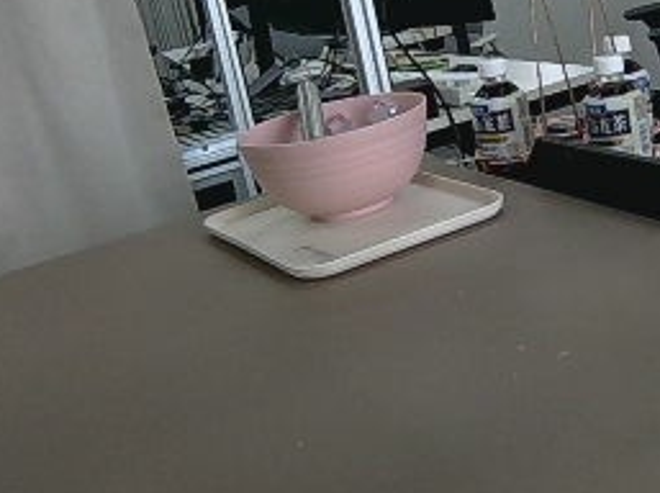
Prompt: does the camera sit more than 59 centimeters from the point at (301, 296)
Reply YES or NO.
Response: YES

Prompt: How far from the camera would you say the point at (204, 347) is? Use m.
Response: approximately 0.959 meters

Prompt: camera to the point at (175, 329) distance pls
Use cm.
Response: approximately 101.8 centimeters

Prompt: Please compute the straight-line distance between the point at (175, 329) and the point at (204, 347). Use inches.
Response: approximately 2.6 inches

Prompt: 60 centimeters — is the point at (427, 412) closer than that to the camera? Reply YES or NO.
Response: NO

